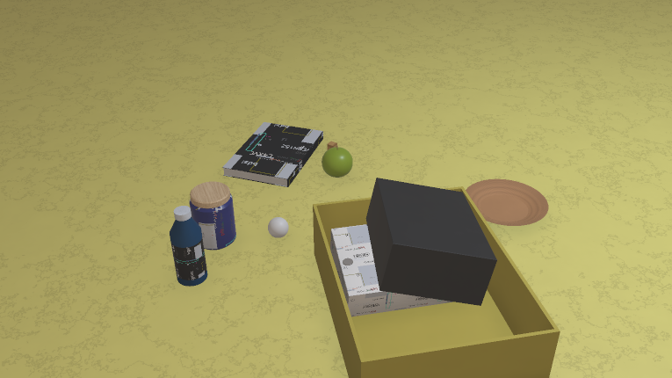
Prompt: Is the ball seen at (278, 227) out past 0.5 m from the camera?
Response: Yes

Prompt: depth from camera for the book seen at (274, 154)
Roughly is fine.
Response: 1.6 m

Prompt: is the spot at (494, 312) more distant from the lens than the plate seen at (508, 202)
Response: No

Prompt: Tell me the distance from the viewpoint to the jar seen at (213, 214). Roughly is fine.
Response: 1.3 m

